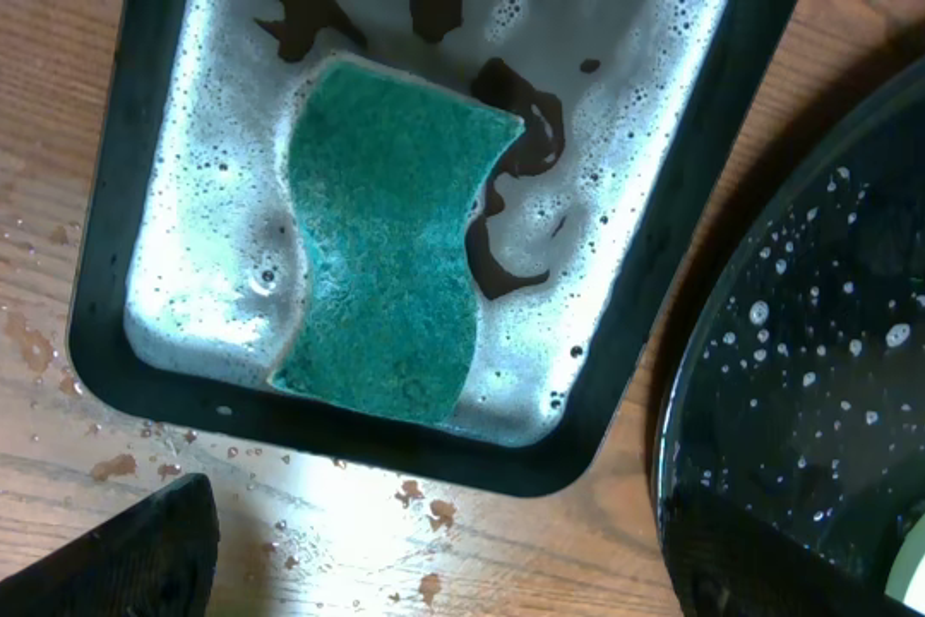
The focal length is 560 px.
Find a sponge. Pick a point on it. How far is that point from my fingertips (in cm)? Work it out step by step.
Where the fingertips would meet: at (435, 506), depth ≈ 9.5 cm
Sponge: at (386, 240), depth ≈ 18.5 cm
Ahead = object depth - fingertip depth = 18.5 - 9.5 = 9.0 cm
Right of the fingertips ≈ -1.7 cm
Down from the fingertips ≈ -5.6 cm
Distance = sqrt(ahead^2 + right^2 + down^2) = sqrt(9.0^2 + (-1.7)^2 + (-5.6)^2) = 10.7 cm
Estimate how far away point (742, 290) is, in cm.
23.8
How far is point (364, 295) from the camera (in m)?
0.189
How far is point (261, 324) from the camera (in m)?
0.210
